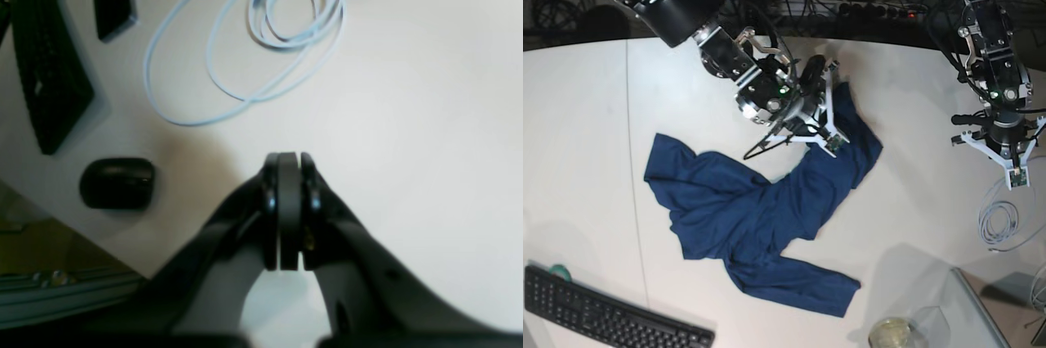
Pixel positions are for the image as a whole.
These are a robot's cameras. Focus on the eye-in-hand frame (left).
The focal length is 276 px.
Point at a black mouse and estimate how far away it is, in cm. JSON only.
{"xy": [117, 183], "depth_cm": 32.2}
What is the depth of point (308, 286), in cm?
24.3
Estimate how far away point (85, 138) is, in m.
0.43
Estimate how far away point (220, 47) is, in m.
0.35
